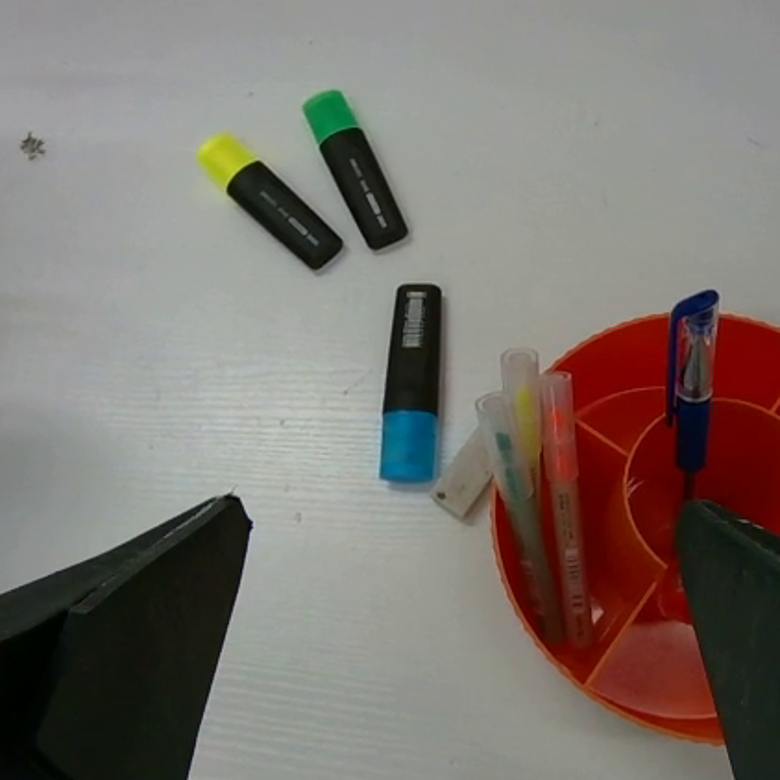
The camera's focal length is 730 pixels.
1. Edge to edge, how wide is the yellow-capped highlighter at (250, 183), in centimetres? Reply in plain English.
To fit around the yellow-capped highlighter at (250, 183), the fingers should spread 2.7 centimetres.
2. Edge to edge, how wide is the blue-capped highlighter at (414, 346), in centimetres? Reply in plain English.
To fit around the blue-capped highlighter at (414, 346), the fingers should spread 2.5 centimetres.
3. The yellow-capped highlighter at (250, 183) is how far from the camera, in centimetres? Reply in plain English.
From the lens, the yellow-capped highlighter at (250, 183) is about 40.3 centimetres away.
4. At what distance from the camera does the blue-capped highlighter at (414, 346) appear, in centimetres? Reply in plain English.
From the viewpoint of this photo, the blue-capped highlighter at (414, 346) is 36.4 centimetres away.
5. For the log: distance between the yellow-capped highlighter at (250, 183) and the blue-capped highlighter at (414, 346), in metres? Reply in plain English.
In the real scene, the yellow-capped highlighter at (250, 183) and the blue-capped highlighter at (414, 346) are separated by 0.139 metres, point to point.
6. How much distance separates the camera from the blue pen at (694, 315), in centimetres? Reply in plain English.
The blue pen at (694, 315) has a depth from the camera of 20.2 centimetres.
